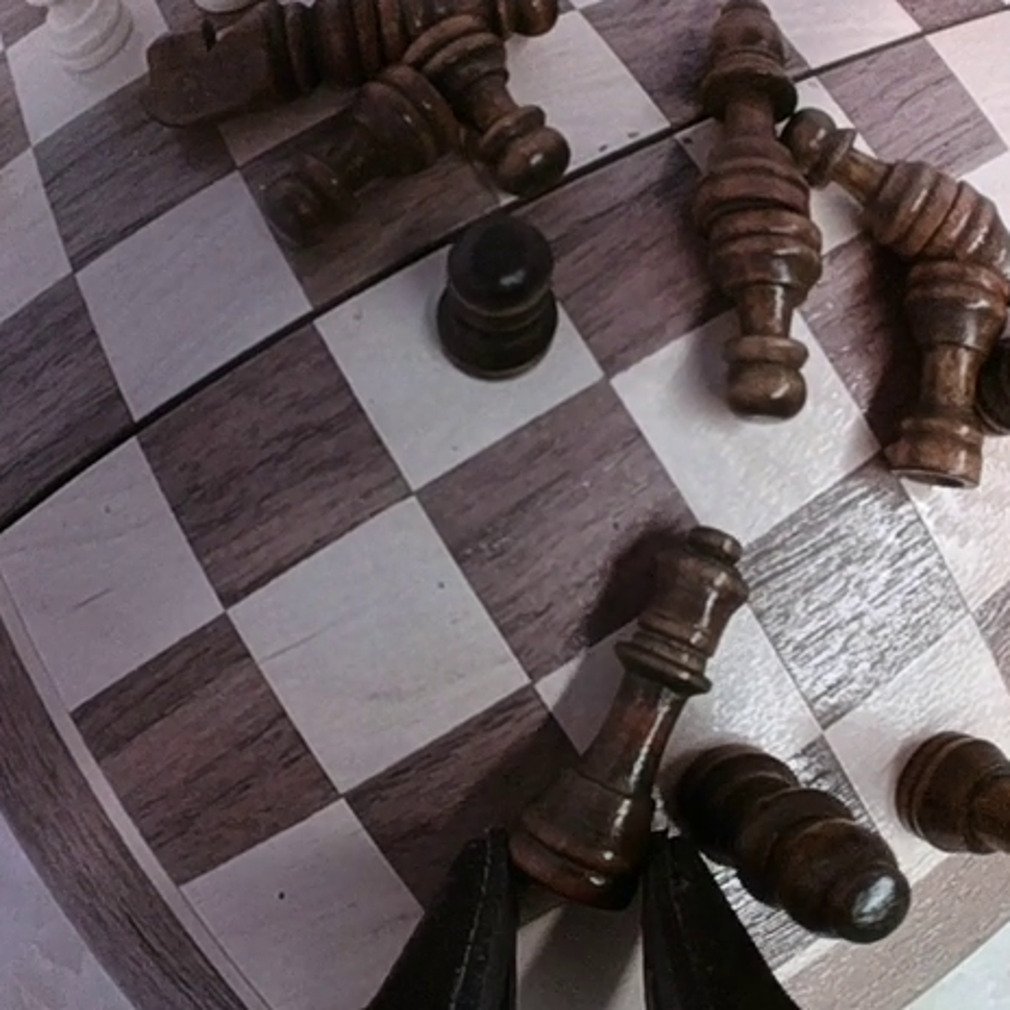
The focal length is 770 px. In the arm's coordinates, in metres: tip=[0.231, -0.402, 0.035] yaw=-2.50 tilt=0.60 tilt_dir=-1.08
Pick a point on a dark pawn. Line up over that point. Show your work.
Dark pawn: at (499, 314)
Where the gripper would land: (575, 869)
Offset right in the image ≈ -0.008 m
Offset up in the image ≈ 0.067 m
Image right, in the arm's axes = (cos(yaw), sin(yaw)) = (cos(-2.50), sin(-2.50)) = (-0.801, -0.598)
Image up, in the arm's axes = (-sin(yaw), cos(yaw)) = (0.598, -0.801)
Move = offset right × image right + offset up × image up = -0.008 × (-0.801, -0.598) + 0.067 × (0.598, -0.801) = (0.046, -0.049) m
Goal = tip + move = (0.231, -0.402) + (0.046, -0.049) = (0.277, -0.451) m
Length of the move = √(0.046² + (-0.049)²) = 0.067 m
Lined up to begin with (within 0.02 m)? 0.067 ≥ 0.02, so no
